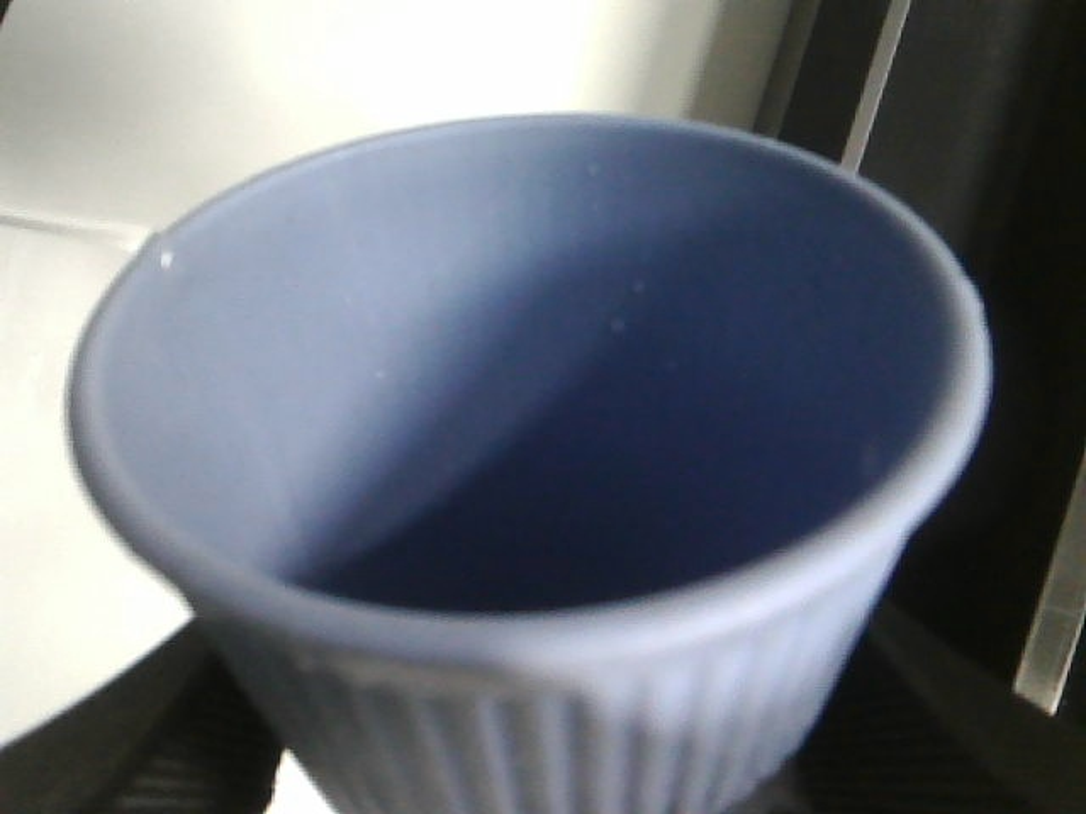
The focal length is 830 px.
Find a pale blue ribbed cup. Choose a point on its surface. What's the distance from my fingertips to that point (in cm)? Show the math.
Where the fingertips would meet: at (554, 614), depth ≈ 11.7 cm
Pale blue ribbed cup: at (533, 440), depth ≈ 13.5 cm
Ahead = object depth - fingertip depth = 13.5 - 11.7 = 1.8 cm
Right of the fingertips ≈ -0.3 cm
Down from the fingertips ≈ -2.4 cm
Straight-line distance = √(ahead² + right² + down²) = √(1.8² + (-0.3)² + (-2.4)²) = 3.0 cm
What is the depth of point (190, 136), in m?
0.354
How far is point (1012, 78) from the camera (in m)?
0.312
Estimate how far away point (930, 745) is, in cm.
7.4
